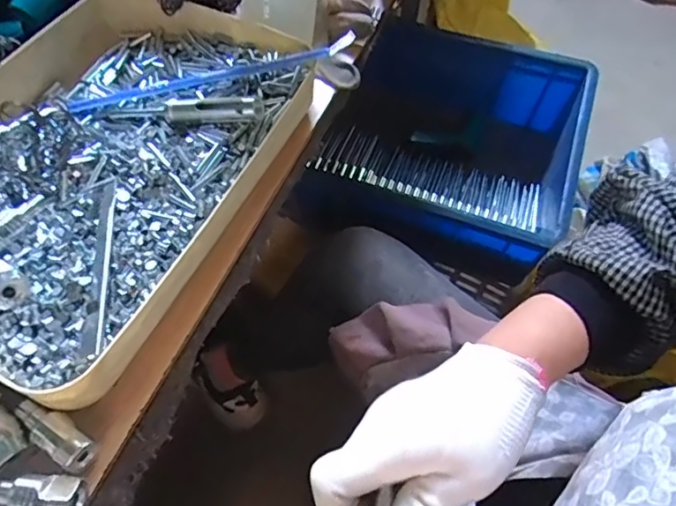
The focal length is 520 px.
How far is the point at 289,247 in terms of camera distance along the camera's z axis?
2.722ft

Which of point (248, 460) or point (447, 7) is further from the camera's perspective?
point (447, 7)

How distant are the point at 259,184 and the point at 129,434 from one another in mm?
189

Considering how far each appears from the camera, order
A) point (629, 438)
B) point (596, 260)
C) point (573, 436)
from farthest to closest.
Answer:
point (573, 436)
point (596, 260)
point (629, 438)

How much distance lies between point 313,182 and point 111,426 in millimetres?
461

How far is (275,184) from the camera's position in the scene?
404 millimetres

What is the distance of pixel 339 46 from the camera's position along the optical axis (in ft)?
1.31

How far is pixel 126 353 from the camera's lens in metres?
0.30

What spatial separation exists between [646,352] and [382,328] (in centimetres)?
23.5

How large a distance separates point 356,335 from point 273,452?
1.407 feet

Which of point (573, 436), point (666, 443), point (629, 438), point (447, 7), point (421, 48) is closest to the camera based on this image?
point (666, 443)

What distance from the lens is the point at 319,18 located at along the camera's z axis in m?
0.48

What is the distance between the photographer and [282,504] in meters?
0.85

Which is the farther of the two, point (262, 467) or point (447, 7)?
point (447, 7)

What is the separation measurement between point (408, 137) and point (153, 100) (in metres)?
0.48

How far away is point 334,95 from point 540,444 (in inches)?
13.52

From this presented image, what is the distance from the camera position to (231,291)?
1.204ft

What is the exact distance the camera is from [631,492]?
223mm

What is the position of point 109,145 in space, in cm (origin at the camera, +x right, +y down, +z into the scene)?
(-16.8, -8.0, 38.5)

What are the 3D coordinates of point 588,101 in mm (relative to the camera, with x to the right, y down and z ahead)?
(332, -201, 693)

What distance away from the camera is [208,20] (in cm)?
45.6

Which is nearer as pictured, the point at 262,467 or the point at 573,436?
the point at 573,436

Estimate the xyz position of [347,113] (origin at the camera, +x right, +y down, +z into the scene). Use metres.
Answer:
(0.015, -0.228, 0.850)
